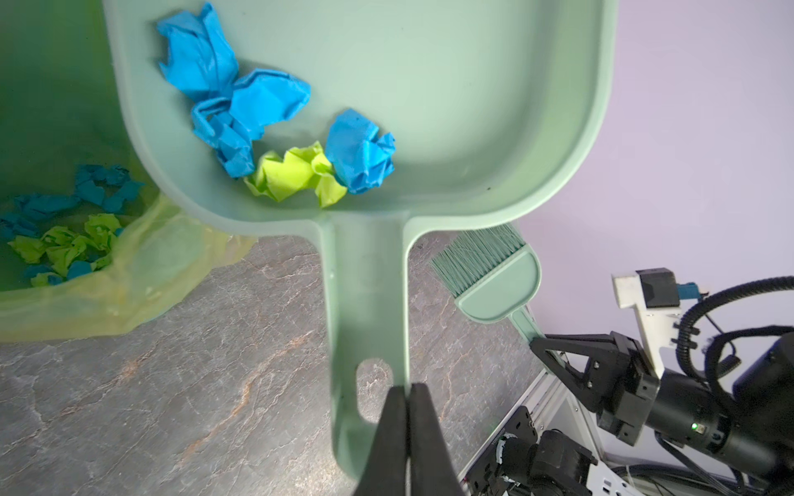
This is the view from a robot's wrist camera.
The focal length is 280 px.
Find the gripper displacement, left-right and up-down in the camera view, that aligns it with the mint-green dustpan at <451, 107>. A rough figure will do. Don't use digits. -> right two centimetres and up eight centimetres
If the end effector travels 5.2 centimetres straight along where it's pointed, does it stop short of the mint-green dustpan at <451, 107>? Answer yes or no. -> yes
